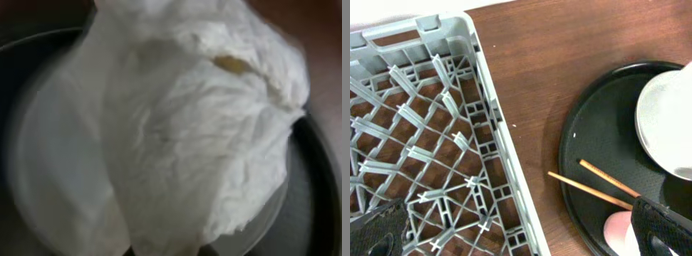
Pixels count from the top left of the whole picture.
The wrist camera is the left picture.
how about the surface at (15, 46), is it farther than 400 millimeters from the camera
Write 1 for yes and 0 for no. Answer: 0
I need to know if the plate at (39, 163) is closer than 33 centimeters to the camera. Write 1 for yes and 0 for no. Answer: 1
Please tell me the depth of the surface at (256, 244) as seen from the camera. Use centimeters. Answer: ~19.4 centimeters.
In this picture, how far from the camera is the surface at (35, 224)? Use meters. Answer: ~0.189 meters.
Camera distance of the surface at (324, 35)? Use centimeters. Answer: ~15.5 centimeters.
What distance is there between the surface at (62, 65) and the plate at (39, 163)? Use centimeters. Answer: ~7.8 centimeters.
